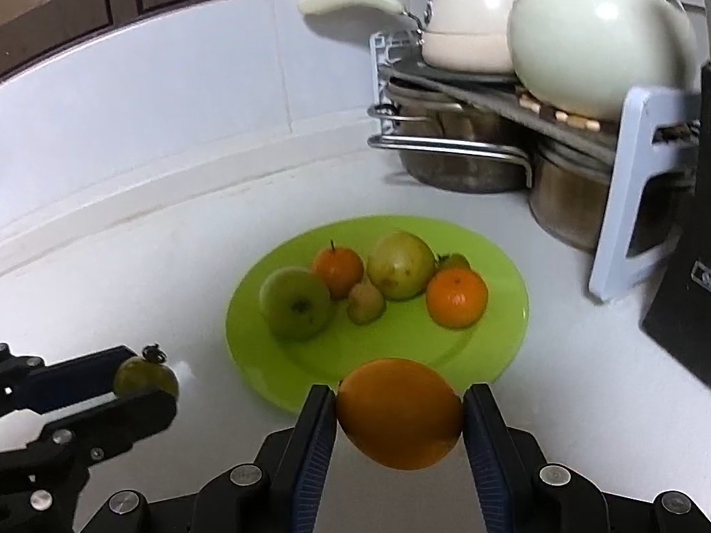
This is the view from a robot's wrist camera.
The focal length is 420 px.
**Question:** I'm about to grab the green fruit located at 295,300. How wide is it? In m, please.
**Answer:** About 0.048 m.

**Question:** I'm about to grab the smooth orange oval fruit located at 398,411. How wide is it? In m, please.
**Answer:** About 0.031 m.

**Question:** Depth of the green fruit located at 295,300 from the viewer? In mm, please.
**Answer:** Depth: 273 mm.

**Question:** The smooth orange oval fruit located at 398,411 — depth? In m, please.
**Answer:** 0.109 m or so.

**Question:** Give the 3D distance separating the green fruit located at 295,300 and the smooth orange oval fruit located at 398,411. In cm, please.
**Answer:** About 17.9 cm apart.

